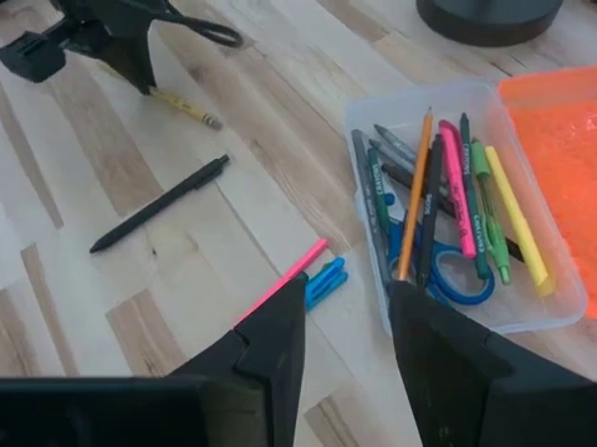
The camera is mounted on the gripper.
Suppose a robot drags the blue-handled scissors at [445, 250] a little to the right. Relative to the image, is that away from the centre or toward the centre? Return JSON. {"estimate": "away from the centre"}
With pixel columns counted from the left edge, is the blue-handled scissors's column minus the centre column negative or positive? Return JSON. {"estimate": "positive"}
